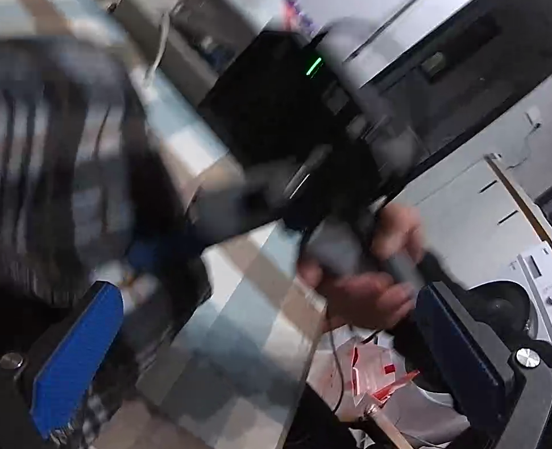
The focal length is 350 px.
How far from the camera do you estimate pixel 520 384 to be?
0.204 ft

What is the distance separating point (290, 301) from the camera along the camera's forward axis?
0.48m

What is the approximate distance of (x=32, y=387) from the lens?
0.07 meters

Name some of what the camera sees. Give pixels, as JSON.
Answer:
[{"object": "fleece", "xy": [2, 168]}]

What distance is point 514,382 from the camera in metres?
0.06

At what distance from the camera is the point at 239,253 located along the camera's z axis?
44.9 centimetres

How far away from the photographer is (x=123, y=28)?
468mm

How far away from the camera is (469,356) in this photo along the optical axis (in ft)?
0.25

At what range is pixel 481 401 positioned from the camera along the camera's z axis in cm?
6.9
